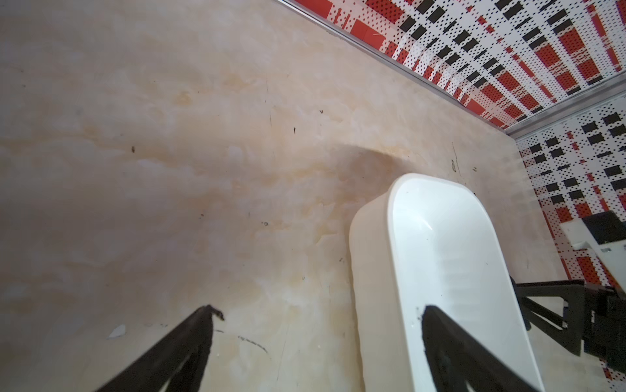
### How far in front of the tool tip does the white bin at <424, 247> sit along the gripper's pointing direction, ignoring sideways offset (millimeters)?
147 mm

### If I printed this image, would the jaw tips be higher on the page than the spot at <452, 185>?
No

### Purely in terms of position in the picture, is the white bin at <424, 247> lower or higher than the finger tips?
Higher

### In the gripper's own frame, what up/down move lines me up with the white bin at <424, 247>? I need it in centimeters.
Down: 8.5 cm

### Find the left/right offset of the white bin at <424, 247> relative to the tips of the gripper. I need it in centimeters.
Right: 13.5 cm

